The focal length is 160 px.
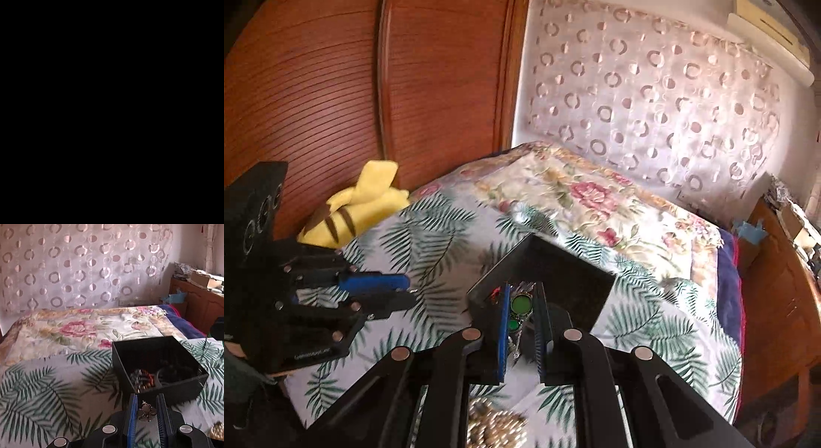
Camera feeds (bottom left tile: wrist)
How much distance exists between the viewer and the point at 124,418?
0.09 meters

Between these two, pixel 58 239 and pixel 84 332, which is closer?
pixel 84 332

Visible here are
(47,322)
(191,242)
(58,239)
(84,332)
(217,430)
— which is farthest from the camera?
(191,242)

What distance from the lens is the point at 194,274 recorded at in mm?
1689

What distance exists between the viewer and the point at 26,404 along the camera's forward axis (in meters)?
0.23

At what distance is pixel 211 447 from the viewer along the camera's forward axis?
0.05 m

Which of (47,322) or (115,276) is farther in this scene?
(115,276)

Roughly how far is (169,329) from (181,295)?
94.7cm

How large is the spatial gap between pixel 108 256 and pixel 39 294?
38.47 inches

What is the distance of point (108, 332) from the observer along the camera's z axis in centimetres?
106.4

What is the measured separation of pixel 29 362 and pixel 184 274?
2140mm

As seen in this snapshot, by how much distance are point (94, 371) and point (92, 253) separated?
185.7 cm

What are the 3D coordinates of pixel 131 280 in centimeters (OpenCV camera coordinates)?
(23.5, -74.8, 204.6)

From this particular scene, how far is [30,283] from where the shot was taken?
5.798ft

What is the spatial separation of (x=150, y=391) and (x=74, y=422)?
12.2cm

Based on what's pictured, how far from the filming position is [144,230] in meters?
1.73

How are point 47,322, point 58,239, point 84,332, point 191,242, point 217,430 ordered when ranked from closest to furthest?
point 217,430 < point 84,332 < point 47,322 < point 58,239 < point 191,242

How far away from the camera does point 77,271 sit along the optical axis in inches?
73.37

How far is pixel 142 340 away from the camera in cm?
30.0

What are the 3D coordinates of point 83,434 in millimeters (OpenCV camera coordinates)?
(-46, 133, 191)

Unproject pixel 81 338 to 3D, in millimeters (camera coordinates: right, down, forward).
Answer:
(-189, 13, 982)

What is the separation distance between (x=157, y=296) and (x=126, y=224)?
1.13 meters
